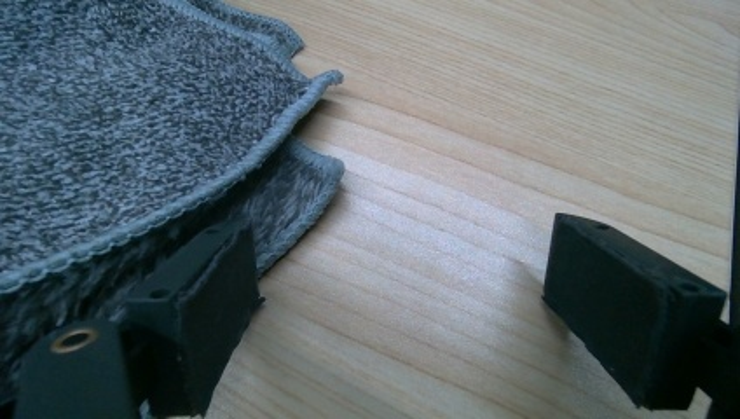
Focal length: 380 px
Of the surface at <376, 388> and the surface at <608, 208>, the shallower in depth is the surface at <376, 388>.
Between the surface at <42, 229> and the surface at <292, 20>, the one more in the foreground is the surface at <42, 229>.
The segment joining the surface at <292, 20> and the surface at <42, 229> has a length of 0.12 metres.
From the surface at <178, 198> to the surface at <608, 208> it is 0.13 metres.
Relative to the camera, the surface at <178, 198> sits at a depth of 0.10 metres.
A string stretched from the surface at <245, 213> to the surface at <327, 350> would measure 0.04 metres.
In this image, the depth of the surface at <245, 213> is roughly 0.10 metres.
